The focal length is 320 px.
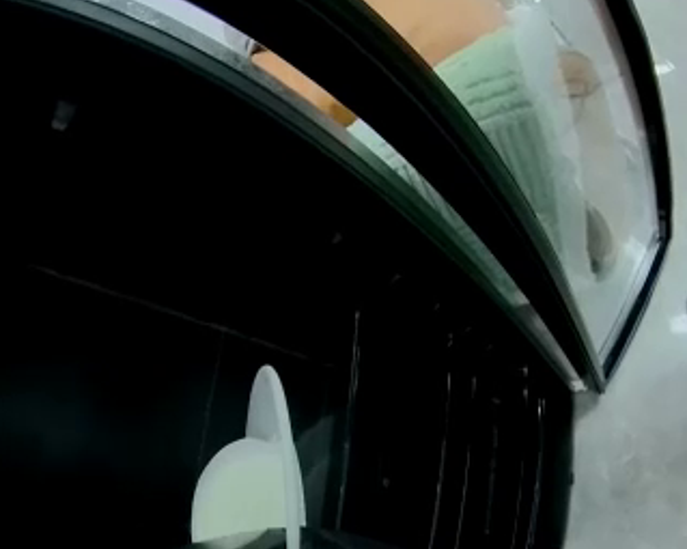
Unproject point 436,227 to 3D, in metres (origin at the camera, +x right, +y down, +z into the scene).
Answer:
(0.070, -0.037, 0.256)

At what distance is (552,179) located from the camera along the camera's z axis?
39.0cm

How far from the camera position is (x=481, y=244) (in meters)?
0.295

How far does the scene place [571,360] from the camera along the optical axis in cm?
47.2

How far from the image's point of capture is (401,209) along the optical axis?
0.232 metres

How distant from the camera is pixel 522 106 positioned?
34.9 centimetres

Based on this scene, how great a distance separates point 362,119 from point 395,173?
0.055 metres

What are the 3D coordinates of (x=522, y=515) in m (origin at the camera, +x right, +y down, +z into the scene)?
(0.335, 0.393, 0.441)

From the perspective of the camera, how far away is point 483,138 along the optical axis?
0.193m

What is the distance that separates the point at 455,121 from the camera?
178mm

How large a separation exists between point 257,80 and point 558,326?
399mm

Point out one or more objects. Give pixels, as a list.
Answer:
- plate (237, 494)

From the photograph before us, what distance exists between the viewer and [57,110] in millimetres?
139
